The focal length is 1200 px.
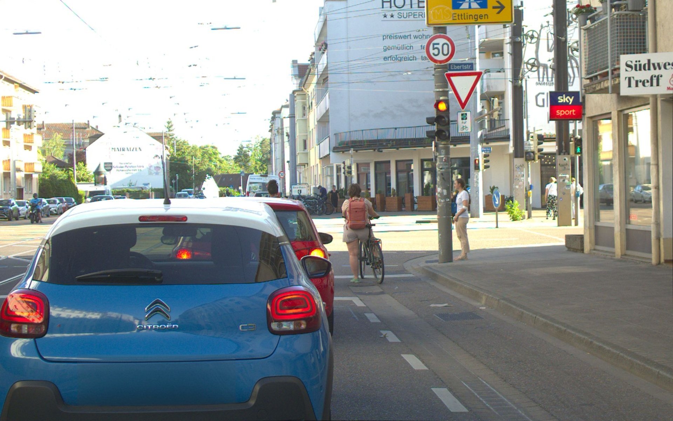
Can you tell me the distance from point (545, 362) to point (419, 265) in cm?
1344

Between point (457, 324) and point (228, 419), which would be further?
point (457, 324)

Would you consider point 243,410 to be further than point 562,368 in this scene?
No

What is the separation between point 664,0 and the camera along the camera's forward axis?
742 inches

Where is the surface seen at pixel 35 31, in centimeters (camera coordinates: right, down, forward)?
(-1694, -987, 6818)

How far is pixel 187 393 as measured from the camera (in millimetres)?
5527

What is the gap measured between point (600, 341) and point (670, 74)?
7700 mm

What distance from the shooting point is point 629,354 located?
10.2 m

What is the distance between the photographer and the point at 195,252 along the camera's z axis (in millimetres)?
5705

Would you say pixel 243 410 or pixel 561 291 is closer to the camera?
pixel 243 410

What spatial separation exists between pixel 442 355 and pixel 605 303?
357 cm

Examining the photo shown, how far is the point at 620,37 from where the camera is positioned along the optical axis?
19.2 m

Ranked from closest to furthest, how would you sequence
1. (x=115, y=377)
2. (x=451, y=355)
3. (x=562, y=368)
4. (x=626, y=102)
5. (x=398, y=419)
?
(x=115, y=377) < (x=398, y=419) < (x=562, y=368) < (x=451, y=355) < (x=626, y=102)

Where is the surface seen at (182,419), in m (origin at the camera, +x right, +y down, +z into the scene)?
(-0.70, 0.97, 5.51)

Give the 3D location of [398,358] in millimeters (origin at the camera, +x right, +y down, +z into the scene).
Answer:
(588, 1390, 11061)

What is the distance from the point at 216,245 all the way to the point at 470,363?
548cm

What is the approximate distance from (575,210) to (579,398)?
30703 millimetres

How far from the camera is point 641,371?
9.65 meters

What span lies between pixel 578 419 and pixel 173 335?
3634mm

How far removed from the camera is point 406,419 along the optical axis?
26.9 feet

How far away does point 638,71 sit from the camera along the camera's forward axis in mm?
17767

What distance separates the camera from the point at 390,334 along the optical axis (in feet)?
42.8

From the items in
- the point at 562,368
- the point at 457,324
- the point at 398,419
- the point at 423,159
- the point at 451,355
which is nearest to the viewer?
the point at 398,419
